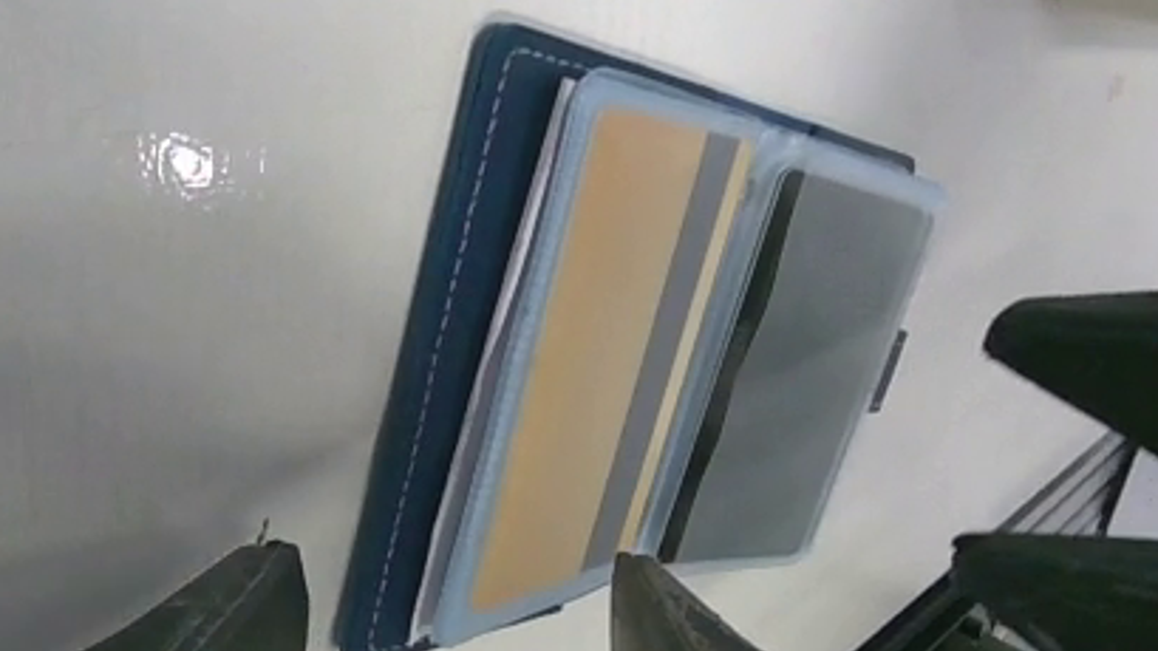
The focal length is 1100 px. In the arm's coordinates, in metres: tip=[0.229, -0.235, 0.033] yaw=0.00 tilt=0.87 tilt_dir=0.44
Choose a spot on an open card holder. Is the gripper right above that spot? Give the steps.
Open card holder: at (451, 321)
Going straight down, the gripper lands at: (323, 479)
Offset right in the image ≈ 0.025 m
Offset up in the image ≈ 0.018 m
Image right, in the arm's axes = (cos(yaw), sin(yaw)) = (cos(0.00), sin(0.00)) = (1.000, 0.000)
Image up, in the arm's axes = (-sin(yaw), cos(yaw)) = (0.000, 1.000)
Move = offset right × image right + offset up × image up = 0.025 × (1.000, 0.000) + 0.018 × (0.000, 1.000) = (0.025, 0.018) m
Target = tip + move = (0.229, -0.235) + (0.025, 0.018) = (0.254, -0.217) m
Length of the move = √(0.025² + 0.018²) = 0.031 m
Lined up (within 0.02 m)? 0.031 ≥ 0.02, so no
